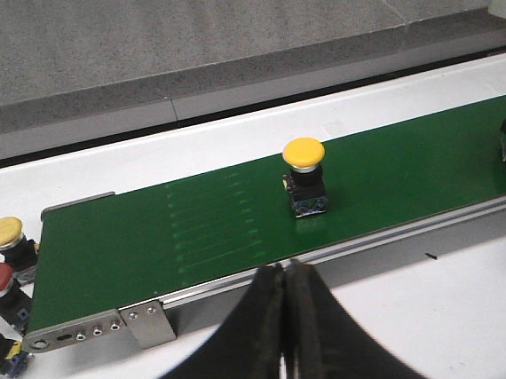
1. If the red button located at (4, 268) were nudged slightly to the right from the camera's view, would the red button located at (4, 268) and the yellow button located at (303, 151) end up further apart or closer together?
closer together
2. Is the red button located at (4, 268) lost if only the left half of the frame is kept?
no
